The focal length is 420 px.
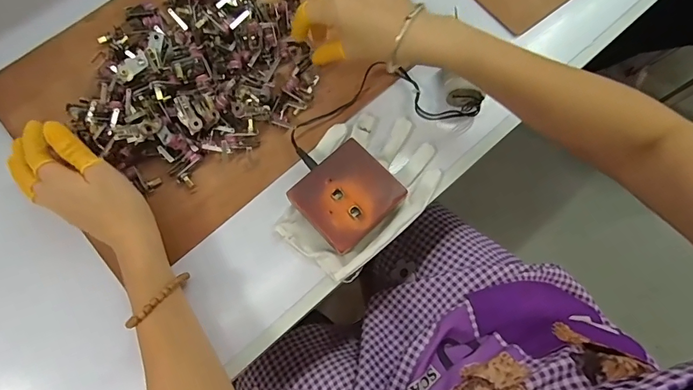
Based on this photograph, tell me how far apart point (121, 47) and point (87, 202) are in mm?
178

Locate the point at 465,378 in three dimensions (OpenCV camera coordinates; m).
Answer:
(0.109, 0.168, 0.385)

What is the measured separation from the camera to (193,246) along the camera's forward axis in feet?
1.299

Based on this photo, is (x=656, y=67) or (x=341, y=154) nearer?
(x=341, y=154)

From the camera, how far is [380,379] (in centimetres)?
48.0

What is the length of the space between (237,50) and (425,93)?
20.5cm

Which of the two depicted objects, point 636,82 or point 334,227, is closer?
point 334,227

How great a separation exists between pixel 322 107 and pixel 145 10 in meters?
0.228

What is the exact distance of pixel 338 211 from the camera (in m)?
0.378

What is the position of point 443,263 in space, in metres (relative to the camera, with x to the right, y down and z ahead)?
(0.121, 0.085, 0.529)

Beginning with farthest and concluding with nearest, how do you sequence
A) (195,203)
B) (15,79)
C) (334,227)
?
(15,79), (195,203), (334,227)

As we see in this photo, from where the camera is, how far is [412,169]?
1.388 ft

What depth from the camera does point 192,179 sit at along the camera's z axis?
16.47 inches

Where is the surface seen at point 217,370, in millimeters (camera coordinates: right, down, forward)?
(-100, 136, 327)

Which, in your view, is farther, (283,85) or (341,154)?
(283,85)

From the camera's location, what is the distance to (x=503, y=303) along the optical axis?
466 mm

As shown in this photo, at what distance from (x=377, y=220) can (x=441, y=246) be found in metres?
0.197

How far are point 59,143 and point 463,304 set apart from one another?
1.389ft

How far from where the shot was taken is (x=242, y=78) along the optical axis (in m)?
0.438

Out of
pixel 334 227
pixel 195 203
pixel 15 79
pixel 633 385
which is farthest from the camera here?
pixel 15 79

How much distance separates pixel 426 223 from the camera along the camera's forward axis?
0.569 m

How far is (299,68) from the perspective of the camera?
0.452 metres

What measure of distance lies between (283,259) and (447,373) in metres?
0.202
